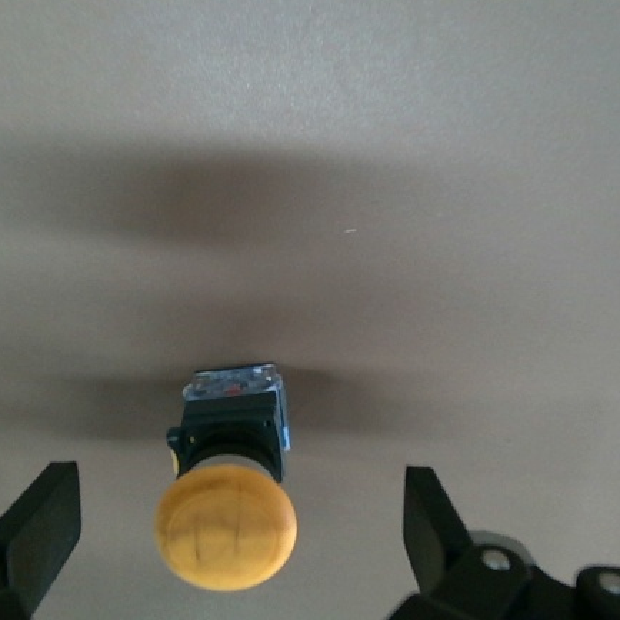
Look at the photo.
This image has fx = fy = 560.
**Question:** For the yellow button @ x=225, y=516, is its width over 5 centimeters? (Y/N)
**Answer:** N.

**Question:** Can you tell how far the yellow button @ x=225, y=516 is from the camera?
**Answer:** 14.3 centimeters or so.

